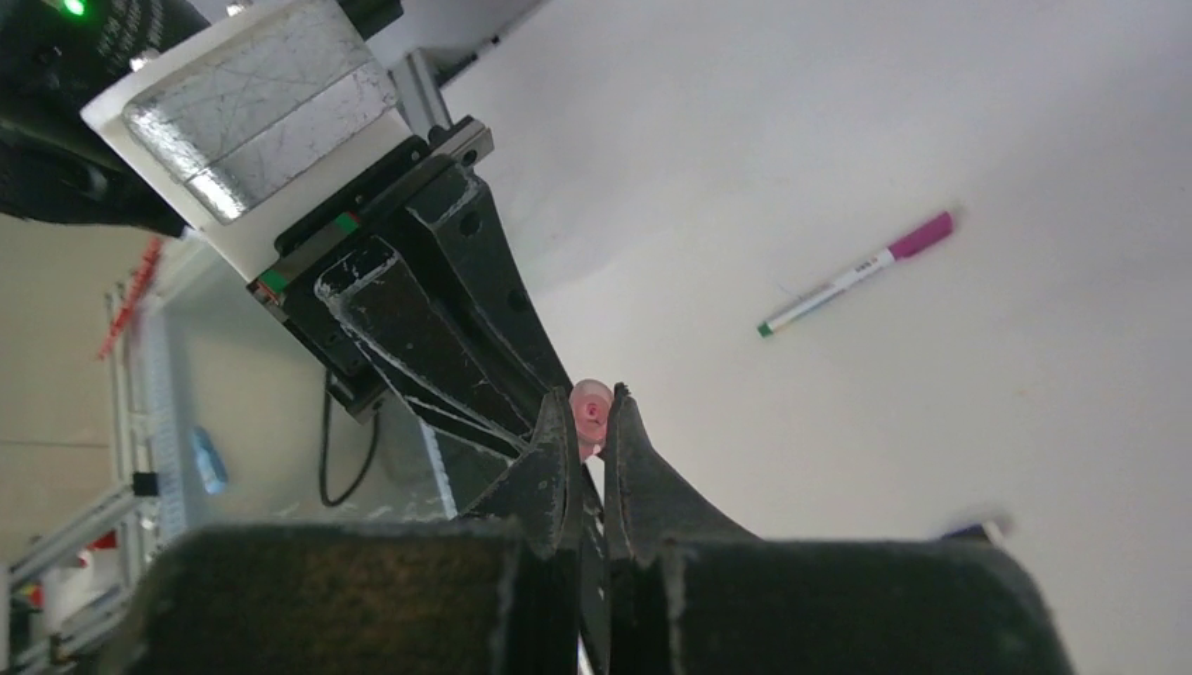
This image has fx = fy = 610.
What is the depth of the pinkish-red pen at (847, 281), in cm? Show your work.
Actual size ~ 14.1 cm
Edge pixels: (759, 333), (952, 220)
Size in pixels = sqrt((952 - 759)**2 + (333 - 220)**2) = 224 px
Depth = focal length * actual size / size in pixels = 610 * 14.1 / 224 = 38.4 cm
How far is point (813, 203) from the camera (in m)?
0.436
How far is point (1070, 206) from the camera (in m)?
0.366
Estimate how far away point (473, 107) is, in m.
0.609
